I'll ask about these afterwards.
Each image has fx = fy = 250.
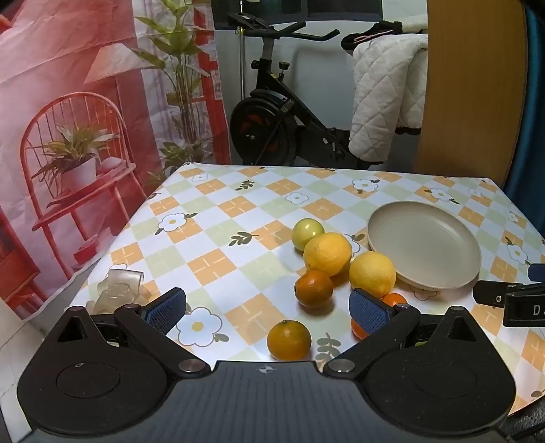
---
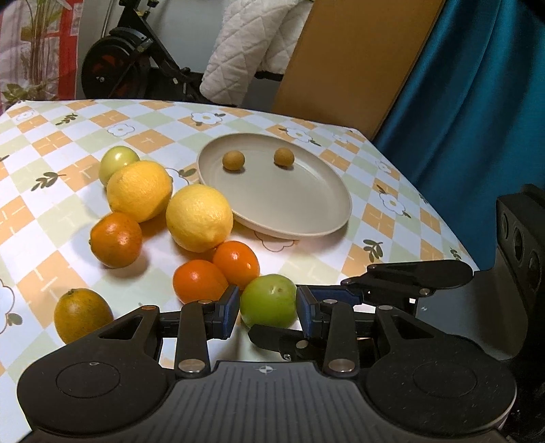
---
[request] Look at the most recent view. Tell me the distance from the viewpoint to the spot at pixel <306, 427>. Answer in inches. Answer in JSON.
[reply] {"value_in": 1.5}
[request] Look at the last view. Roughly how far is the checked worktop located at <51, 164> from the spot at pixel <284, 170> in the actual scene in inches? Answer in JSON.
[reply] {"value_in": 12.6}
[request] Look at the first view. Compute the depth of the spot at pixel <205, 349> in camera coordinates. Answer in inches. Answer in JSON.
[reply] {"value_in": 10.0}
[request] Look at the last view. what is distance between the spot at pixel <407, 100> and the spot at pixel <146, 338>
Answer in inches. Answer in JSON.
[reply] {"value_in": 29.5}
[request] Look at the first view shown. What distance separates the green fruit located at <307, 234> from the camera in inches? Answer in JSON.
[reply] {"value_in": 13.3}
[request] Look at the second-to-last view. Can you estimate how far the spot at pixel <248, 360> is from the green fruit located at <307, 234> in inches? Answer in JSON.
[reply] {"value_in": 7.0}
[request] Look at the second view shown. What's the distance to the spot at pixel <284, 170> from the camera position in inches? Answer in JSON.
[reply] {"value_in": 13.8}
